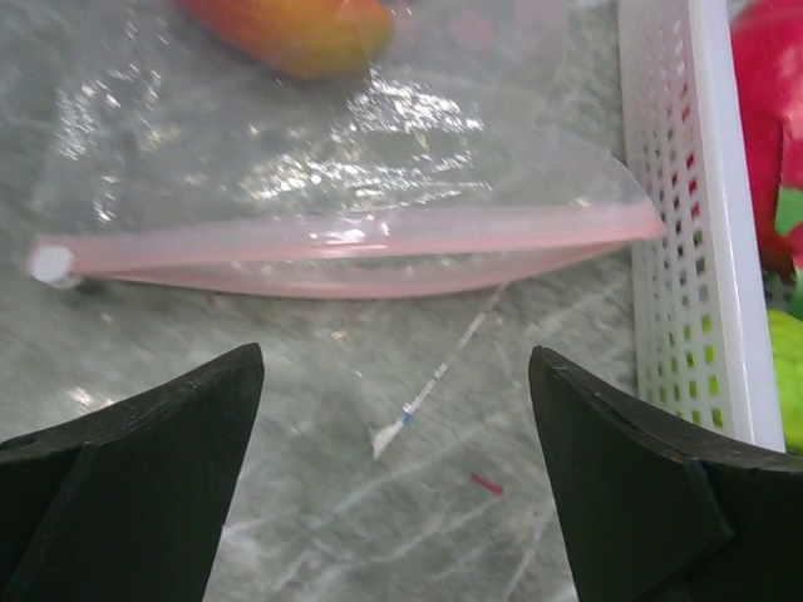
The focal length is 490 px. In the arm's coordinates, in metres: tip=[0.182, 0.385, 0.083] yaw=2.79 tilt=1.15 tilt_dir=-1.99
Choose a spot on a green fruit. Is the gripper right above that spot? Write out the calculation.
Green fruit: pixel (784, 326)
Where the gripper would land: (376, 383)
Gap right in the image ≈ 0.149 m
Gap up in the image ≈ 0.017 m
Image right, in the arm's axes = (cos(yaw), sin(yaw)) = (cos(2.79), sin(2.79)) = (-0.939, 0.344)
Image up, in the arm's axes = (-sin(yaw), cos(yaw)) = (-0.344, -0.939)
Move = gap right × image right + gap up × image up = 0.149 × (-0.939, 0.344) + 0.017 × (-0.344, -0.939) = (-0.146, 0.035) m
Target = tip + move = (0.182, 0.385) + (-0.146, 0.035) = (0.036, 0.420) m
Length of the move = √((-0.146)² + 0.035²) = 0.150 m
Lined up (within 0.02 m)? 0.150 ≥ 0.02, so no
